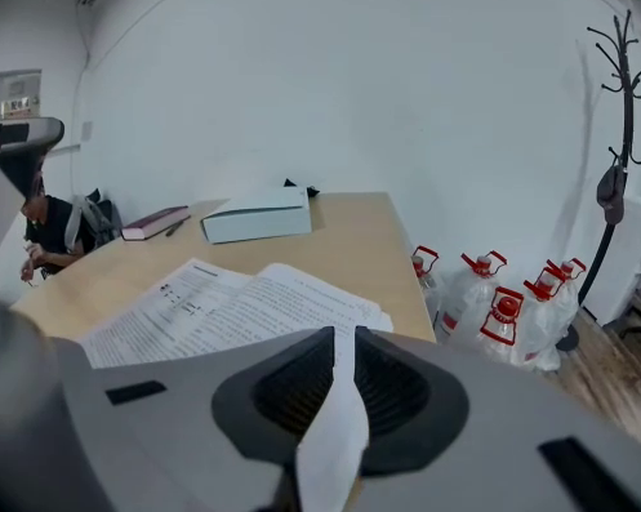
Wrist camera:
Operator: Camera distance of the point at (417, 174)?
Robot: approximately 66 cm
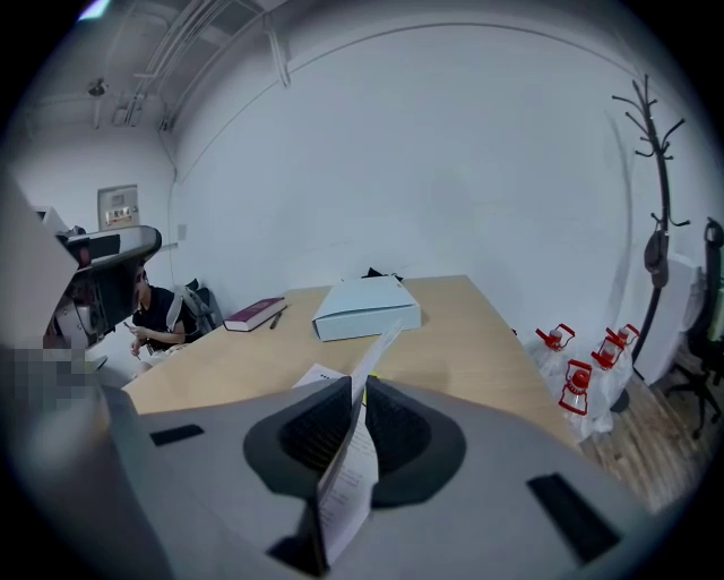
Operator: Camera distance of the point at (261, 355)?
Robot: approximately 38 cm
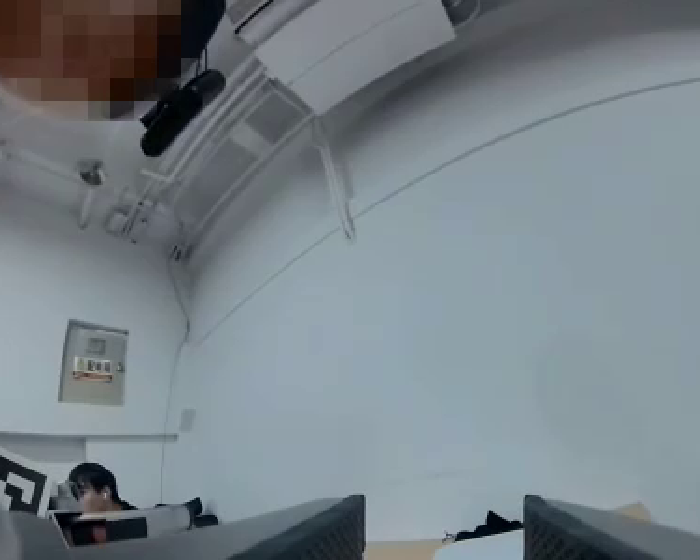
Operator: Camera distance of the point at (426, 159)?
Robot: approximately 121 cm
